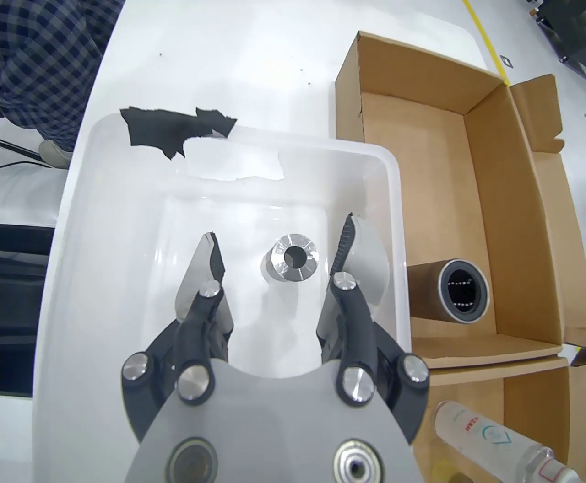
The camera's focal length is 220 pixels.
Prompt: Which is further into the scene, the point at (51, 263) or the point at (112, 4)? Answer in JSON.
Response: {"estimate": "point at (112, 4)"}

Prompt: what depth is the point at (435, 102) at
(Unit: cm) Answer in JSON.
Response: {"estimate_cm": 28.9}

Prompt: Less than 20 cm from the camera: is that where the point at (174, 117) is? Answer in JSON.
Response: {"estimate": true}

Prompt: Please give distance of the point at (112, 4) from the point at (51, 263). (Unit: cm) Answer in JSON.
Response: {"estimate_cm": 50.9}

Prompt: ok so the point at (82, 324) and the point at (354, 78), which one is further away from the camera in this shot
Answer in JSON.
Response: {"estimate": "point at (354, 78)"}

Prompt: Estimate the real-world distance between the point at (82, 324) and the point at (174, 117). (Unit: cm) Answer in JSON.
Response: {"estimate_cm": 13.2}

Prompt: From where this photo was taken, how far away is the point at (310, 190) (cm)? Answer in JSON.
Response: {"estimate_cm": 20.7}

Prompt: Give me the direct distance from the point at (435, 102) to the point at (354, 78). (Unit: cm) Answer in JSON.
Response: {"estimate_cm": 16.0}

